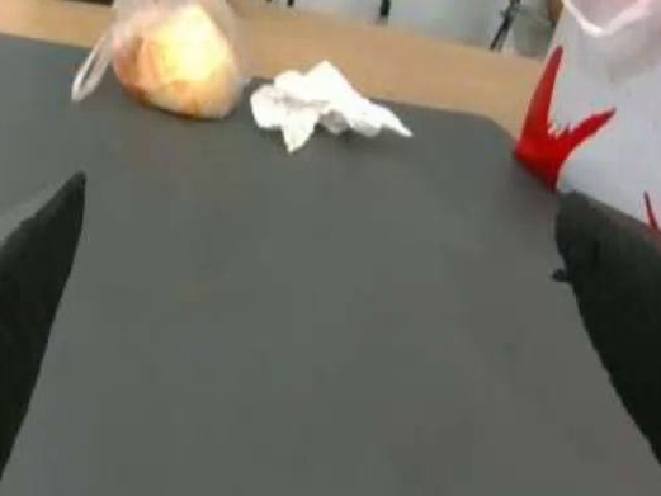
**Is it more than 400 millimetres from the camera to the dark mat near (272, 352)? True or false?**
False.

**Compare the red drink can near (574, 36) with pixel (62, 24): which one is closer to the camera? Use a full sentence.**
I can't find the red drink can in this picture.

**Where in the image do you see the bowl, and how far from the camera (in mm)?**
The camera can't see the bowl from here.

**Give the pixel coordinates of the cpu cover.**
I don't see any cpu cover in this image.

